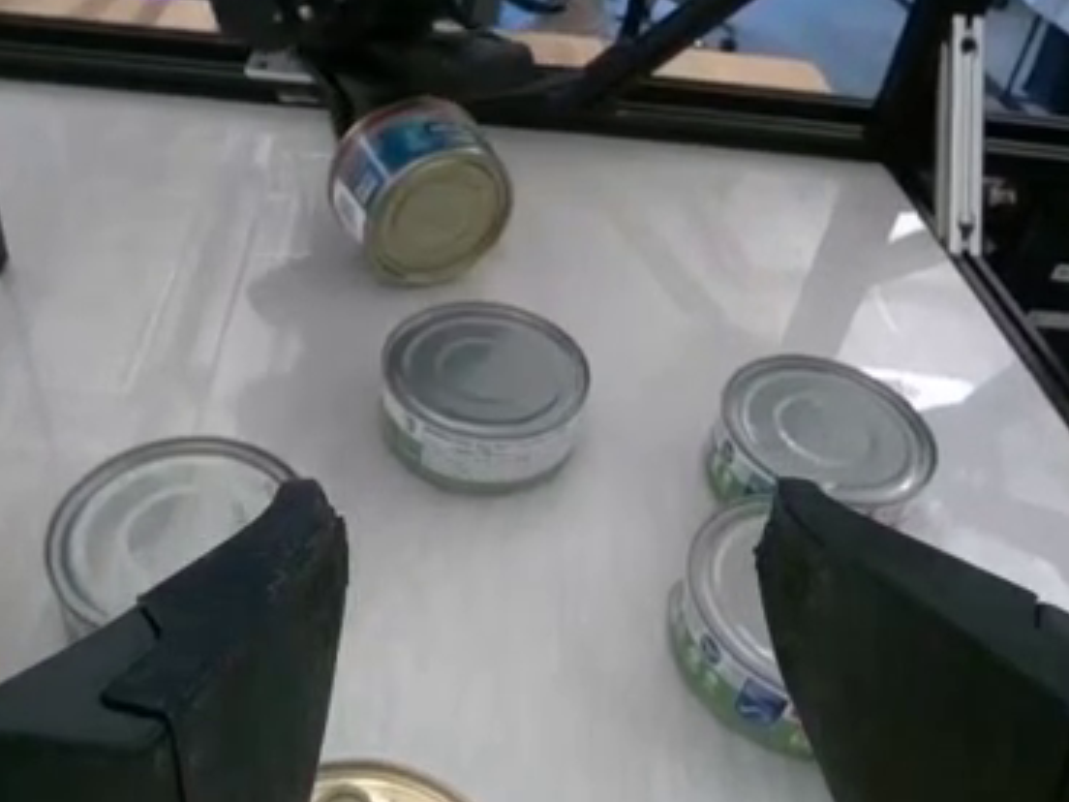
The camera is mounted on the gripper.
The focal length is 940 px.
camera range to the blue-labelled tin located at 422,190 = 43.4 centimeters
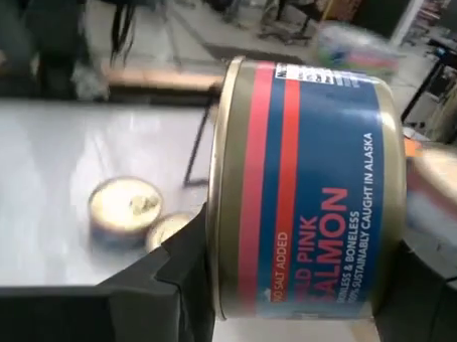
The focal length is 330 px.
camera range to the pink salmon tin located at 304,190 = 7.6 centimeters
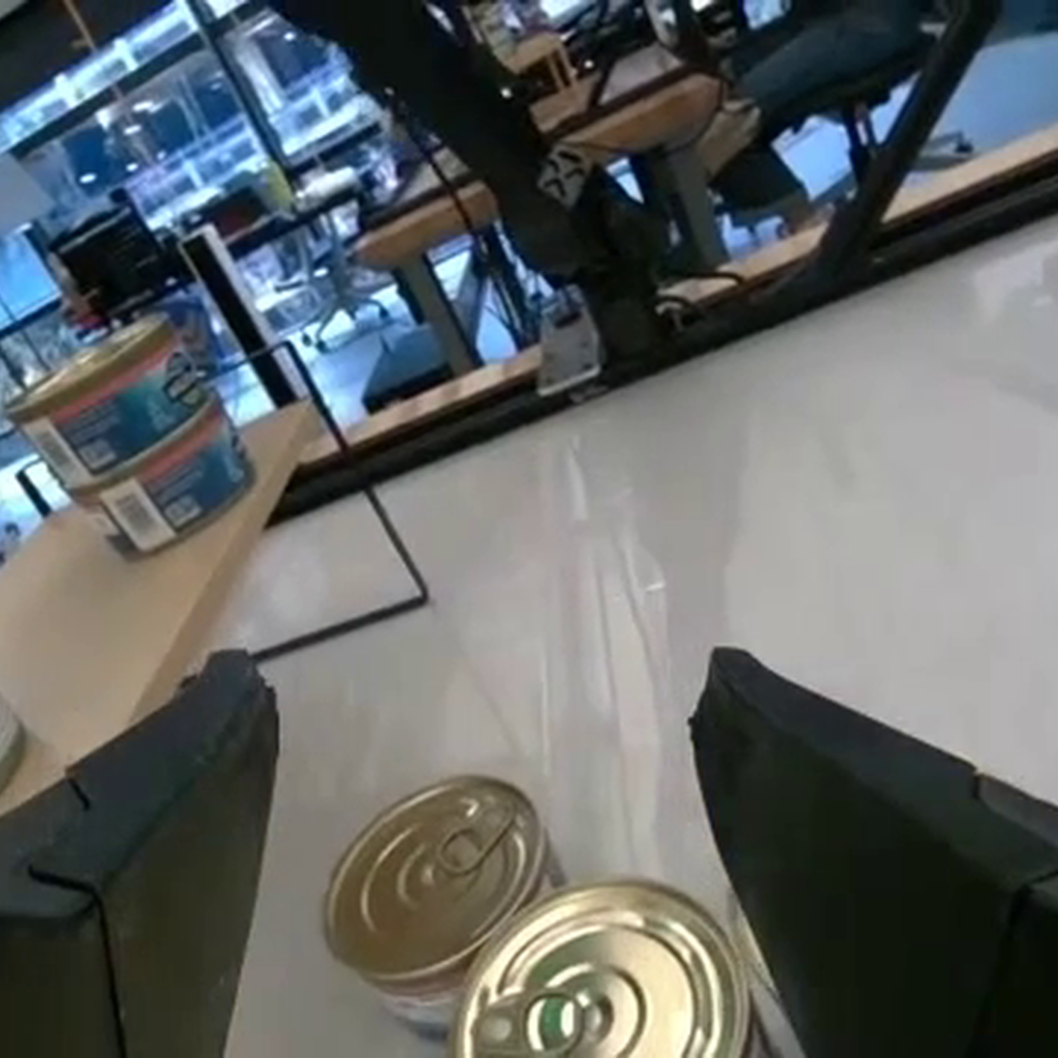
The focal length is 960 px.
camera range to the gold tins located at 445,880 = 33.3 centimeters
